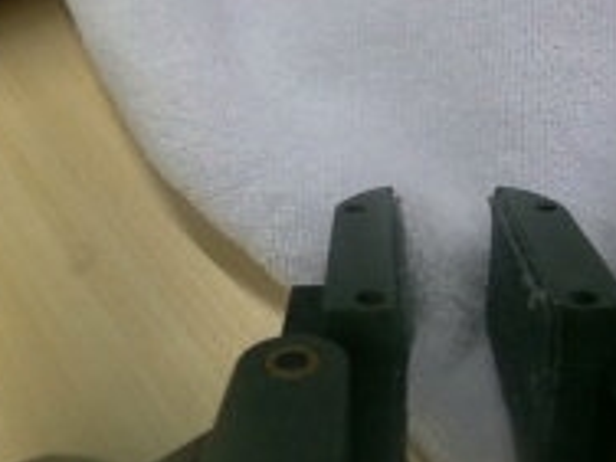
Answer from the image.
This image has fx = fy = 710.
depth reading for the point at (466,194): 112 millimetres.
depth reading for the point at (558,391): 74 millimetres.
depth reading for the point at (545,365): 75 millimetres.
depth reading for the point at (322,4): 145 millimetres.
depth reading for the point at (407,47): 132 millimetres.
